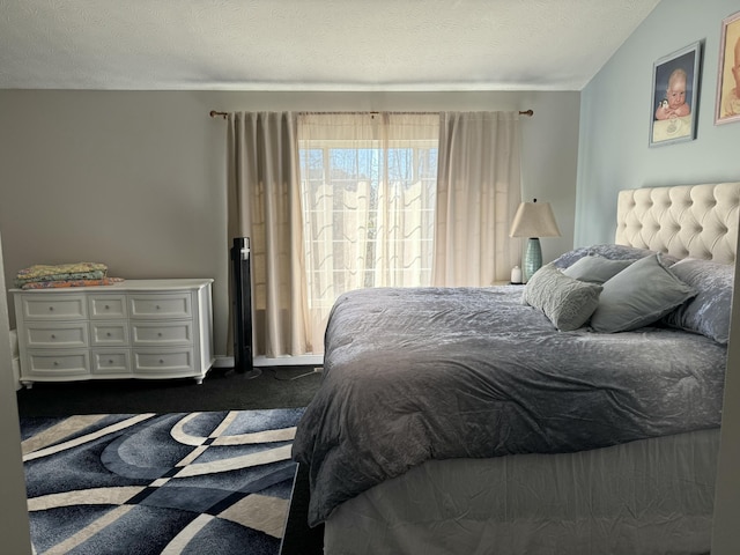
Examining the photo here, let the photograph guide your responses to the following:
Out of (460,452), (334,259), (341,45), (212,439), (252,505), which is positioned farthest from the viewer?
(334,259)

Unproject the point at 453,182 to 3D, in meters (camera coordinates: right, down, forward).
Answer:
(0.68, -0.77, 4.21)

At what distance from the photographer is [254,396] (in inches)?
147

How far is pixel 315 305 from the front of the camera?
172 inches

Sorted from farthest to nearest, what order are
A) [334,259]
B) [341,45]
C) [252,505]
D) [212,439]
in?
[334,259], [341,45], [212,439], [252,505]

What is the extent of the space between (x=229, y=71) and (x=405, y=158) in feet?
4.92

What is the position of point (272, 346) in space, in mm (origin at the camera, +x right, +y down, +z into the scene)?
(-801, 564, 4273)

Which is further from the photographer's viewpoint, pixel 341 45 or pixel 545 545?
pixel 341 45

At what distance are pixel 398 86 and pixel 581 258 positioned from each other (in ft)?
6.77

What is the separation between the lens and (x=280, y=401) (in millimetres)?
3613

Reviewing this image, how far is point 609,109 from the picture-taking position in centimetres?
385

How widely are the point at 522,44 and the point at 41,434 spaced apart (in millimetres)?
4009

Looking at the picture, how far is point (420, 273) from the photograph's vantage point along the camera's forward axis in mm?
4383

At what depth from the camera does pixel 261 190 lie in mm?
4203

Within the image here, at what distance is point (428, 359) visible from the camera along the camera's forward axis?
1927 mm

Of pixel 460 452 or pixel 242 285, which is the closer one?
pixel 460 452

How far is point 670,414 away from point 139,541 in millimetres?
2069

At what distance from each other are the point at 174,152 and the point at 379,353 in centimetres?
302

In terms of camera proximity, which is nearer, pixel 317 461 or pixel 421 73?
pixel 317 461

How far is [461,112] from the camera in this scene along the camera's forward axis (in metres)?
4.16

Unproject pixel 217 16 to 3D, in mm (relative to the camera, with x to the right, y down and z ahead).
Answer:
(-957, -1641, 3283)

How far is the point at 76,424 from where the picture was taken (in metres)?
3.21

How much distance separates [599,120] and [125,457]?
13.0 ft
